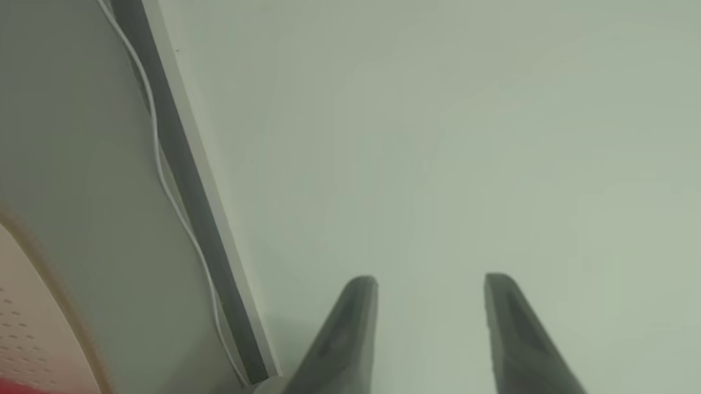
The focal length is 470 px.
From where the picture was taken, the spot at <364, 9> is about 61.6 cm away.
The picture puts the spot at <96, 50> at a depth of 70.2 cm.
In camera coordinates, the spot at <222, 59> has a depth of 70.0 cm.
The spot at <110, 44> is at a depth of 72.4 cm.
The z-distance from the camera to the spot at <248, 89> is 70.8 cm.
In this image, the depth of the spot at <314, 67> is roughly 66.5 cm.
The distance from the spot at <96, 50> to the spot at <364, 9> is 36.4 cm.
